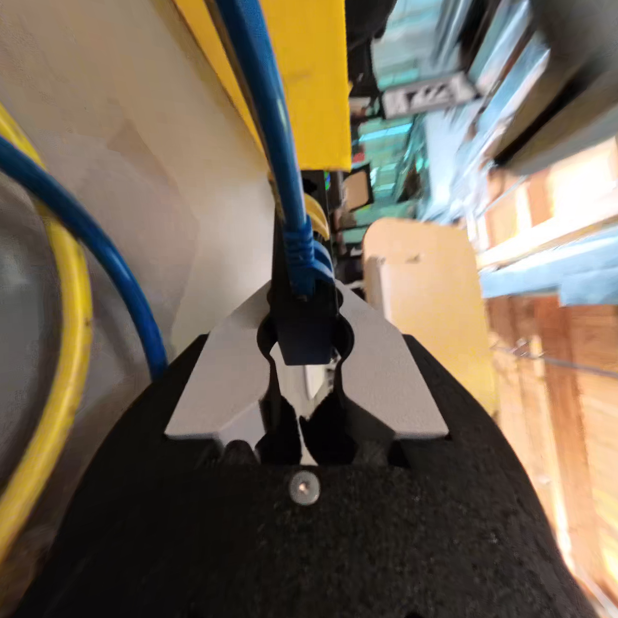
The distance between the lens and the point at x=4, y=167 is 6.1 centimetres.
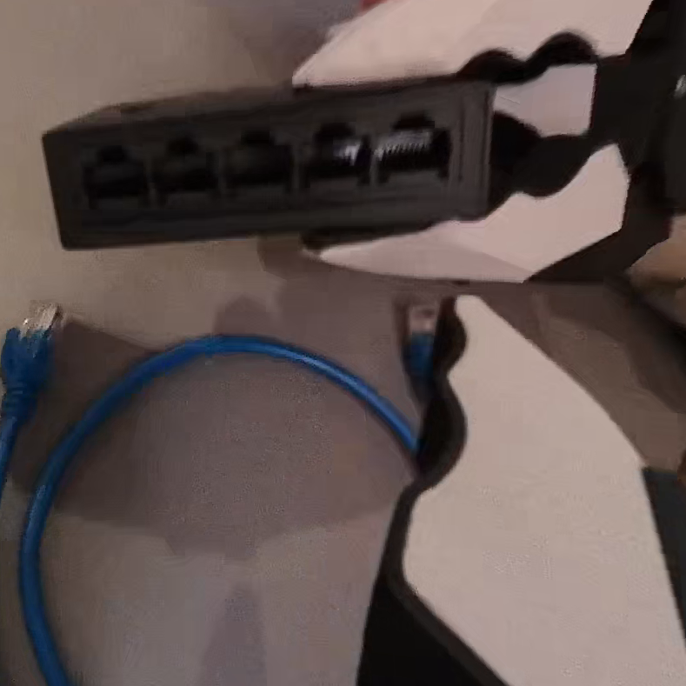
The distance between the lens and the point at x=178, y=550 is 22.7 centimetres.
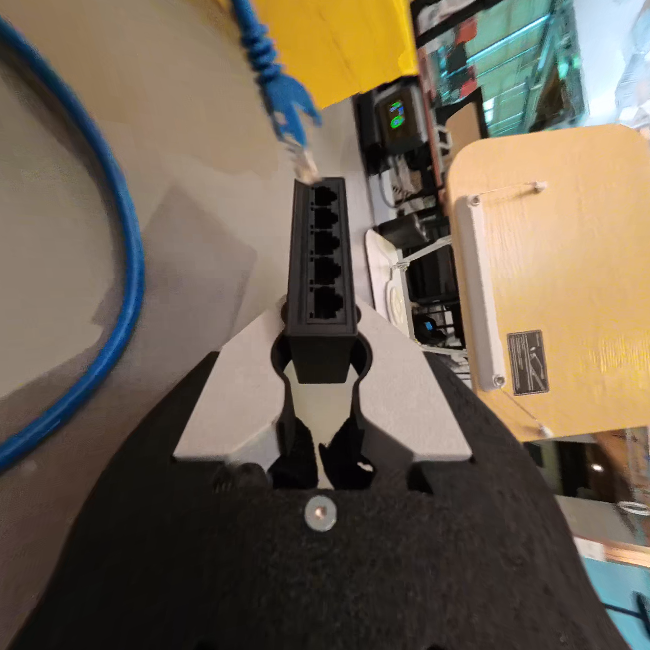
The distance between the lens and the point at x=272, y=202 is 20.6 centimetres.
